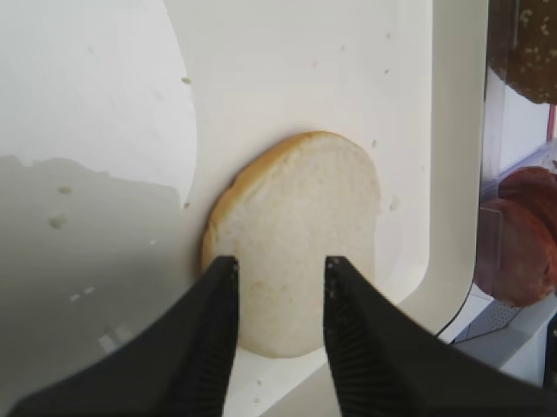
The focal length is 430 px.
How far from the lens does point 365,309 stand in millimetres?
86

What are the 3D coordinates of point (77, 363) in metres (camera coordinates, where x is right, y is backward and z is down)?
(-0.060, -0.128, 0.052)

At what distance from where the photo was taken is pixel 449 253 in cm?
25.3

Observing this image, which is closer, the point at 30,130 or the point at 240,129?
the point at 30,130

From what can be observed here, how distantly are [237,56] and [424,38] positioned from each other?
0.374 ft

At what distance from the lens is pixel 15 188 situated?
108mm

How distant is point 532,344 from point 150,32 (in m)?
0.399

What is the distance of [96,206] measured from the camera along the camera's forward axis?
0.401 feet

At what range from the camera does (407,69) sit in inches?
8.18

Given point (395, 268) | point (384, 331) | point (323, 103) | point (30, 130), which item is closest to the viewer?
point (384, 331)

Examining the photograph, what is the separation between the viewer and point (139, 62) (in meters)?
0.122

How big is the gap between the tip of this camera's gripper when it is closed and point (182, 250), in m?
0.041

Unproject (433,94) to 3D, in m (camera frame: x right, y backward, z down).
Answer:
(0.081, -0.226, -0.050)

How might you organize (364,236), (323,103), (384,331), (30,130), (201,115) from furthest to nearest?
(364,236)
(323,103)
(201,115)
(30,130)
(384,331)

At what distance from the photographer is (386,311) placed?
85 millimetres

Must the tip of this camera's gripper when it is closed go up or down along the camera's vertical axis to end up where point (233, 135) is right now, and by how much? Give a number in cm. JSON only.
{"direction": "up", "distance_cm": 4.6}

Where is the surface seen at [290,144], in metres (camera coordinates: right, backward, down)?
(0.004, -0.156, -0.016)

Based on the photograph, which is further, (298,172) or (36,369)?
(298,172)

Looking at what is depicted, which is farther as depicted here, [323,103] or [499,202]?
[499,202]

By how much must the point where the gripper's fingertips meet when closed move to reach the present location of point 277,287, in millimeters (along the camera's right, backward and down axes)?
(-2, -39, 9)

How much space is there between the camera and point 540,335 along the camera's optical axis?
0.374 meters

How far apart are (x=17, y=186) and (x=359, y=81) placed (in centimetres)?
13.5

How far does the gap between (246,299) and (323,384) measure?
8.0 centimetres

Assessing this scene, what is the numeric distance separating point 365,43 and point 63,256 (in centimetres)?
14.2

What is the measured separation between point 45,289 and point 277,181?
77mm

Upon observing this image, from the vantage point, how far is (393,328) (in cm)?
7.8

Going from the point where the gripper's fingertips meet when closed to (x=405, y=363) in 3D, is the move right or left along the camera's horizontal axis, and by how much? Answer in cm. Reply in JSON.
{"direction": "right", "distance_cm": 1.8}
